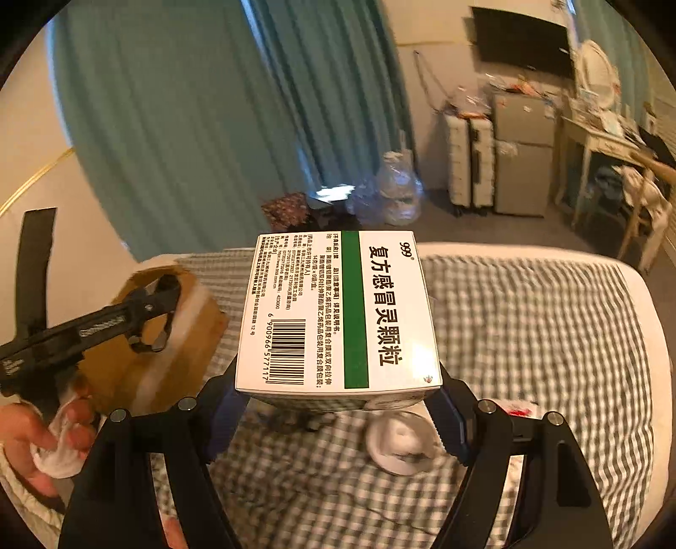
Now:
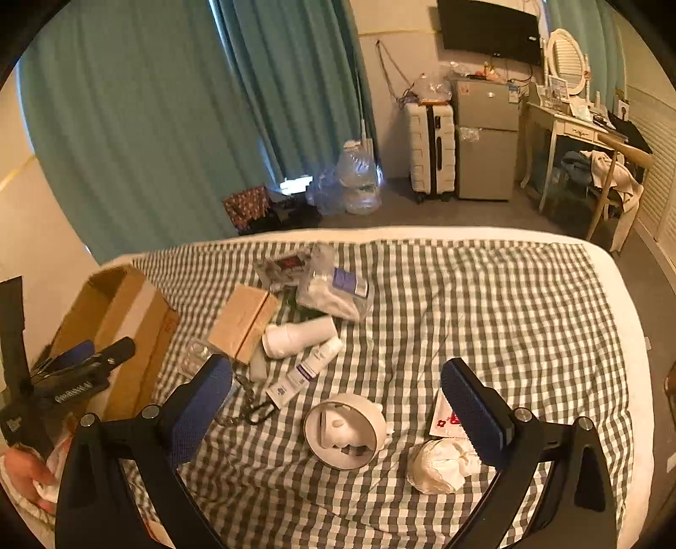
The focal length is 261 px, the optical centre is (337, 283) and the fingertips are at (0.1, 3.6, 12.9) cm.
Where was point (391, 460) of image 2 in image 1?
[444, 467]
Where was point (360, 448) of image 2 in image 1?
[418, 456]
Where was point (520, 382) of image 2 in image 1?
[561, 395]
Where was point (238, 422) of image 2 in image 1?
[295, 430]
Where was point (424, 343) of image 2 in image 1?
[479, 356]
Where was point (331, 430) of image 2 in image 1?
[393, 439]
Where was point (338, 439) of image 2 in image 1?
[399, 447]
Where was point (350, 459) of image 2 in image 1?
[407, 466]
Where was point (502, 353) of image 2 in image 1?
[546, 368]
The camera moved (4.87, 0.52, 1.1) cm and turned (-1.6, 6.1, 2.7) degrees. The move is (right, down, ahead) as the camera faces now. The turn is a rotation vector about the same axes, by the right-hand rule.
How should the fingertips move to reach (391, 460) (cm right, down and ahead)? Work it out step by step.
Match in image 1: (444, 467)
Lens distortion: too large to triangulate
Estimated depth ≈ 22.5 cm
Right of the camera ≈ 5.6 cm
Down from the camera ≈ 18.8 cm
From the fingertips = (right, down, depth) - fingertips = (5.6, 18.8, 22.5) - (0.1, 3.6, 12.9) = (5.5, 15.2, 9.6) cm
Would closing now pinch that exact spot? no
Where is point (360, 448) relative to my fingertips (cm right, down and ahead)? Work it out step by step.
Match in image 1: (418, 456)
Lens distortion: too large to triangulate
Estimated depth ≈ 24.0 cm
Right of the camera ≈ 2.4 cm
Down from the camera ≈ 17.9 cm
From the fingertips = (right, down, depth) - fingertips = (2.4, 17.9, 24.0) - (0.1, 3.6, 12.9) = (2.3, 14.3, 11.1) cm
Would closing now pinch that exact spot? no
